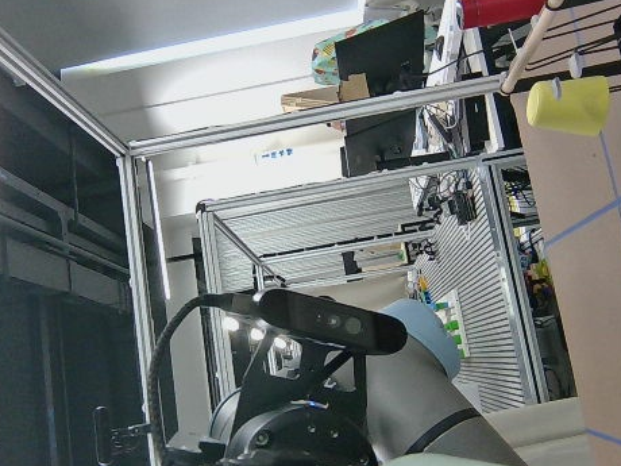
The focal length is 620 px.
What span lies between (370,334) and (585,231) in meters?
0.92

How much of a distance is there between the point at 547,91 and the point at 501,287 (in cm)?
129.3

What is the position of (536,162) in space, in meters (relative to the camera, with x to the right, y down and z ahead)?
(0.486, -0.150, 1.361)

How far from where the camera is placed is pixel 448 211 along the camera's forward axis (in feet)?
8.48

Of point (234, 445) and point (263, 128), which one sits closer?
point (234, 445)

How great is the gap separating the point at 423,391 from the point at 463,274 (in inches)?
85.31

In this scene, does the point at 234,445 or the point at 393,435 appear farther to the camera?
the point at 393,435

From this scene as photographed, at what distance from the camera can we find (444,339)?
0.53m

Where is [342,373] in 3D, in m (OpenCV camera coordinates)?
(0.020, 0.087, 0.381)

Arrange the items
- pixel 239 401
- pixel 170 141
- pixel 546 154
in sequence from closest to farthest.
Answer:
pixel 239 401
pixel 546 154
pixel 170 141

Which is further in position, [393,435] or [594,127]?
[594,127]

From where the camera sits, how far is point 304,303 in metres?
0.35

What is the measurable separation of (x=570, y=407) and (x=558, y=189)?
0.70 m

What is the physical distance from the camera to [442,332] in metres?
0.54

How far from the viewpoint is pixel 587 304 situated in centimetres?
119.8

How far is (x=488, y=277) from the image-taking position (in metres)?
2.17

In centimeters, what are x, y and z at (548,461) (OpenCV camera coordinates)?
(62.0, 59.4, 161.1)

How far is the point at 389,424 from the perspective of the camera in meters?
0.44

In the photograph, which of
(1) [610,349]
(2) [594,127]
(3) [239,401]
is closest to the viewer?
(3) [239,401]

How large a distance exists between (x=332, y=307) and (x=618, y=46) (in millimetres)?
736

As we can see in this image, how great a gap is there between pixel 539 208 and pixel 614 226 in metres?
0.37

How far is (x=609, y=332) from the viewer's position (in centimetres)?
111.6

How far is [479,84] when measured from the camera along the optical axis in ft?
4.80
